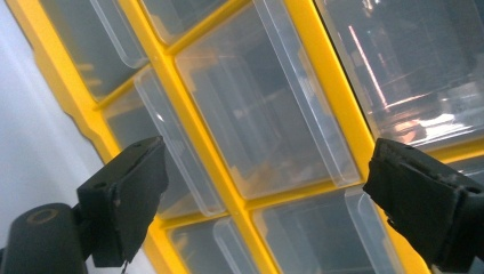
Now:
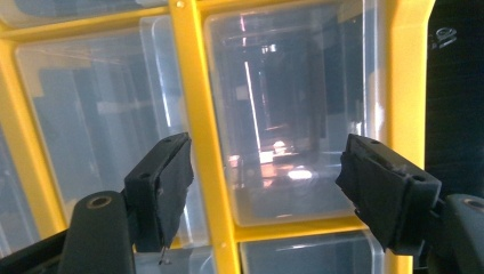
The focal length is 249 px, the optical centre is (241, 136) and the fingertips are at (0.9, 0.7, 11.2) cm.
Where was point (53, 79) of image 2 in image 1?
[198, 76]
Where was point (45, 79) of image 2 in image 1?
[194, 77]
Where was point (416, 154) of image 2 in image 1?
out of view
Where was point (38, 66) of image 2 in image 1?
[188, 69]
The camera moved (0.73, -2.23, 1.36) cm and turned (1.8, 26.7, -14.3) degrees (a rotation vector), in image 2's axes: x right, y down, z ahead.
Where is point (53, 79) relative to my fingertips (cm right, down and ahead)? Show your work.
Same point in image 1: (198, 76)
Lens distortion: small
With the camera's turn undone = (198, 76) rotated by (-1.8, -26.7, 14.3) degrees = (80, 46)
Parallax in y = 46 - 79 = -33 px
Pixels from centre = 46 - 136 = -90 px
Depth = (focal length · move down - pixels from centre · move ahead) / parallax = (249 · (-2.23) - (-90) · 1.36) / (-33) = (-555.27 - (-122.4)) / (-33) = -432.87 / (-33) = 13.1 cm
Right of the camera = (x - centre x) · depth / focal length = (53 - 241) · 13.1 / 249 = -9.9 cm
Down from the camera = (y - centre y) · depth / focal length = (79 - 136) · 13.1 / 249 = -3.0 cm
From the fingertips = (right, down, depth) - fingertips = (-9.9, -3.0, 13.1) - (0.9, 0.7, 11.2) = (-10.8, -3.7, 1.9) cm
Would closing now pinch that exact spot? no
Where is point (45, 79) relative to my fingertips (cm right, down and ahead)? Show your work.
Same point in image 1: (194, 77)
Lens distortion: small
With the camera's turn undone = (194, 77) rotated by (-1.8, -26.7, 14.3) degrees = (74, 45)
Parallax in y = 45 - 79 = -34 px
Pixels from centre = 45 - 136 = -91 px
Depth = (focal length · move down - pixels from centre · move ahead) / parallax = (249 · (-2.23) - (-91) · 1.36) / (-34) = (-555.27 - (-123.76)) / (-34) = -431.51 / (-34) = 12.7 cm
Right of the camera = (x - centre x) · depth / focal length = (45 - 241) · 12.7 / 249 = -10.0 cm
Down from the camera = (y - centre y) · depth / focal length = (79 - 136) · 12.7 / 249 = -2.9 cm
From the fingertips = (right, down, depth) - fingertips = (-10.0, -2.9, 12.7) - (0.9, 0.7, 11.2) = (-10.9, -3.6, 1.5) cm
Would closing now pinch that exact spot? no
